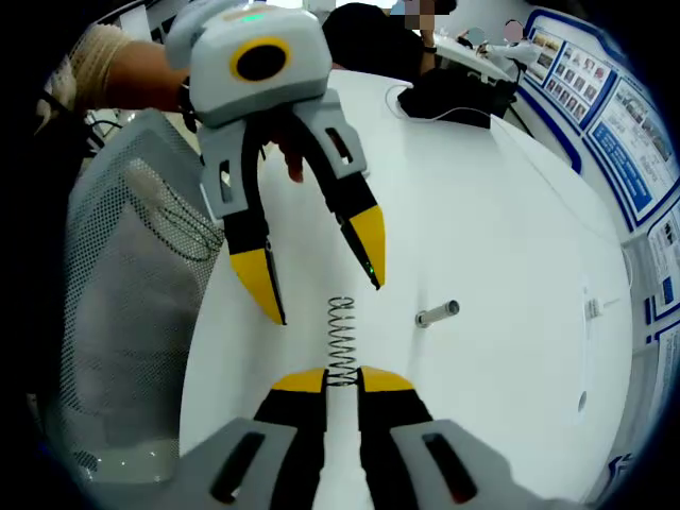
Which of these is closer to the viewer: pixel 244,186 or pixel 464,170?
Pixel 244,186.
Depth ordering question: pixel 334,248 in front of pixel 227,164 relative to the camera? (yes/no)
No.
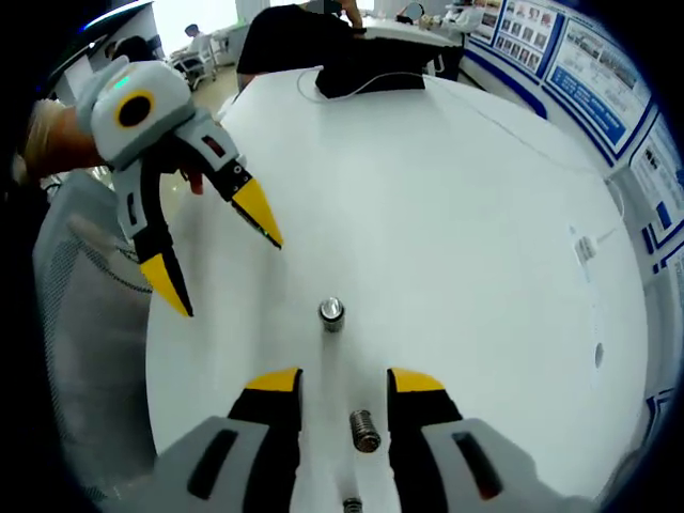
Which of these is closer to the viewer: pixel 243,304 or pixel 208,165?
Pixel 208,165.
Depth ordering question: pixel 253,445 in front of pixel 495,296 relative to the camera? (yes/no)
Yes.
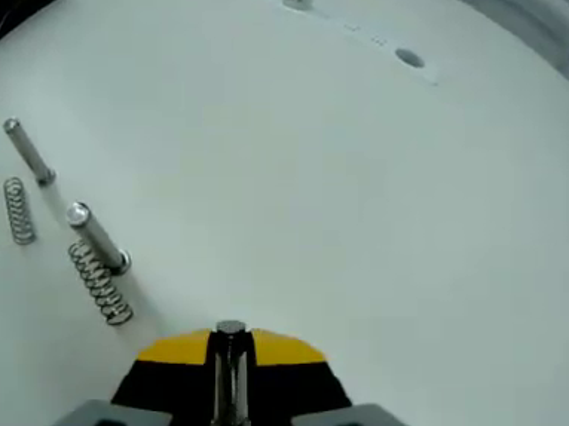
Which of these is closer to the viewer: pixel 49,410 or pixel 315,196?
Pixel 49,410.
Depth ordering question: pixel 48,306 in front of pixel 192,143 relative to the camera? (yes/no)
Yes.
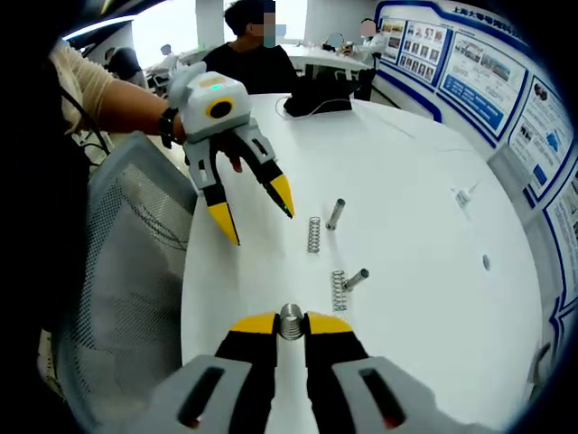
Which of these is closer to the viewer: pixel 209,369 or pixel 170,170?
Pixel 209,369.
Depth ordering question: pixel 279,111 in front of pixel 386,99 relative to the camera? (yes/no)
Yes.
